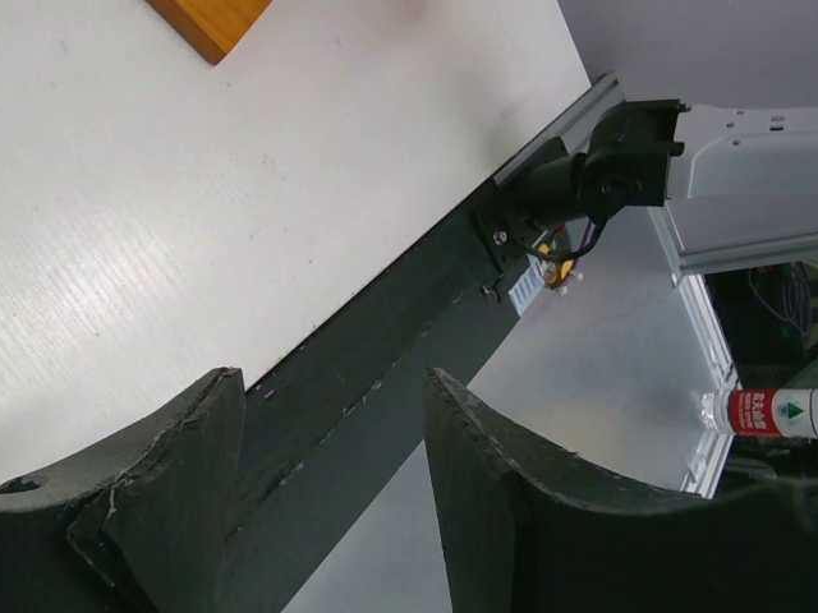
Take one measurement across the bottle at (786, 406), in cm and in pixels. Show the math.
True span ~ 6.0 cm
Edge pixels: (786, 390), (786, 436)
Span in pixels = 436 - 390 = 46 px
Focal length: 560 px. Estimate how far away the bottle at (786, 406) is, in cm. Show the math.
Distance from the camera = focal length * true span / span in pixels = 560 * 6.0 / 46 = 73.0 cm
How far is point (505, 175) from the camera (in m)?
0.558
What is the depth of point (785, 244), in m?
0.718
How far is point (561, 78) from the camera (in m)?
0.650
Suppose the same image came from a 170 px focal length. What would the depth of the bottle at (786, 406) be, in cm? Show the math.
Distance from the camera = focal length * true span / span in pixels = 170 * 6.0 / 46 = 22.2 cm
